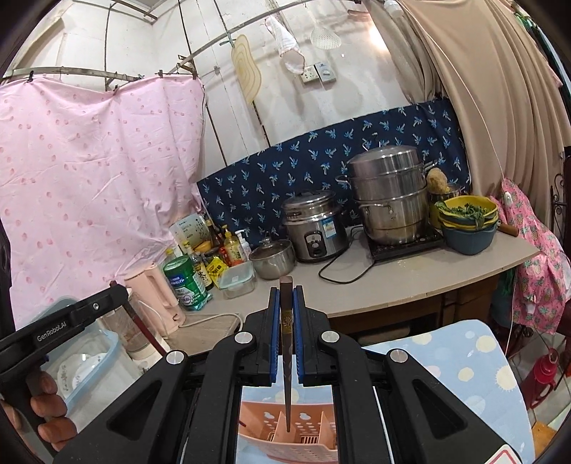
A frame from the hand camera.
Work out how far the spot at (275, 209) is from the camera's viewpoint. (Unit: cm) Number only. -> 117.3
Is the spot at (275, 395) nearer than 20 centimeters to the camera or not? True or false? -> false
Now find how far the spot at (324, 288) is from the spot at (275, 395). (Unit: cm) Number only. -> 38.6
